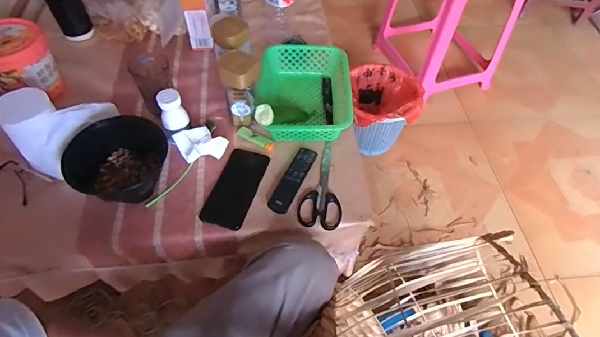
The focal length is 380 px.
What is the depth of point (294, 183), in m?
0.698
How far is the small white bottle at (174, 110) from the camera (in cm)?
70.5
